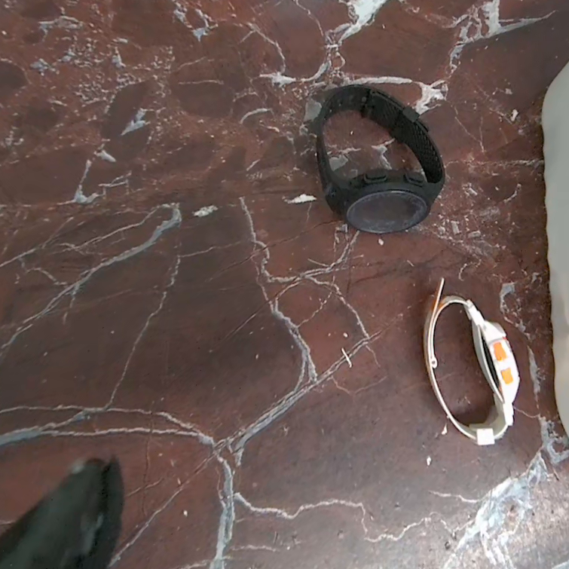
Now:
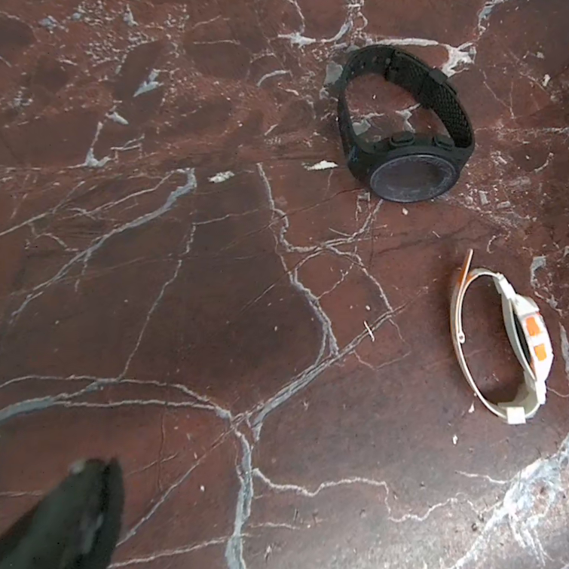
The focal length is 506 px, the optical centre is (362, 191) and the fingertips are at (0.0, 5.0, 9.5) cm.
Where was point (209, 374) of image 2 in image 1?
[193, 401]
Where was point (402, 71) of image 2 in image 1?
[377, 108]
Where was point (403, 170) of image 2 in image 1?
[378, 204]
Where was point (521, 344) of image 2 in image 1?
[489, 368]
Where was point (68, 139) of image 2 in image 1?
[58, 176]
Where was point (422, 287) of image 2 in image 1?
[397, 314]
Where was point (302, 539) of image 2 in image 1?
[282, 560]
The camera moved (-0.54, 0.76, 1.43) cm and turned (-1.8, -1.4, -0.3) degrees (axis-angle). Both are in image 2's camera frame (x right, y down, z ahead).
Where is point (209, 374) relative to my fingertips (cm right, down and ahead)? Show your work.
Same point in image 1: (193, 401)
Lens distortion: small
Corrected for the turn = (193, 401) rotated by (1.8, 1.4, 0.3) degrees = (208, 380)
Shift in y = 380 − 374 = 6 px, too small to triangulate
Depth ≈ 22.2 cm
Right of the camera ≈ -6.7 cm
Down from the camera ≈ 7.5 cm
From the fingertips = (right, down, depth) − fingertips = (-6.7, 7.5, 22.2) − (0.0, 5.0, 9.5) = (-6.7, 2.5, 12.7) cm
If I closed now, would that point be between the fingertips? no
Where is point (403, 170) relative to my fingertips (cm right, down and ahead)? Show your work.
Same point in image 1: (378, 204)
Lens distortion: small, but non-square pixels can throw off triangulation
Depth ≈ 23.0 cm
Right of the camera = (x − centre x) × depth / focal length = (403 − 362) × 23.0 / 506 = 1.9 cm
Down from the camera = (y − centre y) × depth / focal length = (170 − 191) × 23.0 / 506 = -1.0 cm
From the fingertips = (right, down, depth) − fingertips = (1.9, -1.0, 23.0) − (0.0, 5.0, 9.5) = (1.9, -6.0, 13.5) cm
If I closed now, would that point be between the fingertips? no
